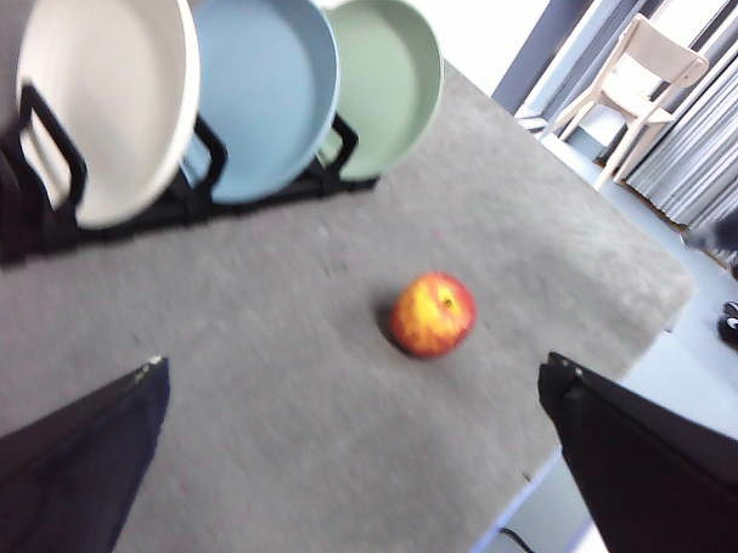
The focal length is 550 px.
Question: To get the tool pointing straight at the white plate seen at (111,86), which way do I go and by how much?
Answer: Left 19.7 cm; up 4.8 cm

Question: tool tip to the rack seen at (33,212), distance please
Answer: About 37.4 cm

Question: After going 20 cm forward, am I still short of the white plate seen at (111,86)?
Answer: Yes

